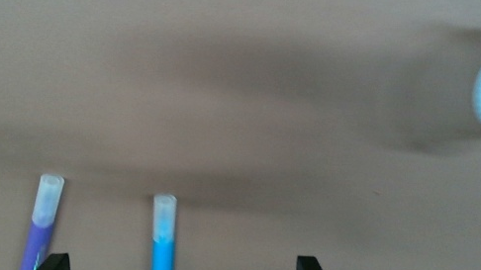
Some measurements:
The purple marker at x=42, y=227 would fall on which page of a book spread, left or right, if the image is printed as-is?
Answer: Left
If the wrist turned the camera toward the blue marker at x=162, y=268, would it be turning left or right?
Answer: Left
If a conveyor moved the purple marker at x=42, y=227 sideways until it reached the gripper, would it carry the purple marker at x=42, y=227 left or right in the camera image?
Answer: Right
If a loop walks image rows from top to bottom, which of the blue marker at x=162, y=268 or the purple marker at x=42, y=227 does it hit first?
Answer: The purple marker
